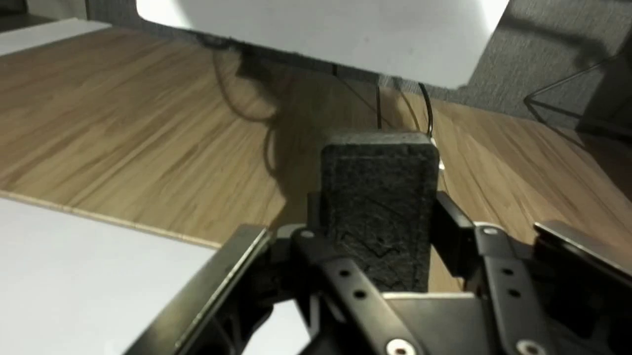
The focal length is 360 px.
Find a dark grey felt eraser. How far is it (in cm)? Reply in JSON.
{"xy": [380, 164], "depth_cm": 15.2}
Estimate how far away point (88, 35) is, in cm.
109.9
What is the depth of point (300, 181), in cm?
63.3
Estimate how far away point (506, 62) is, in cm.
116.3
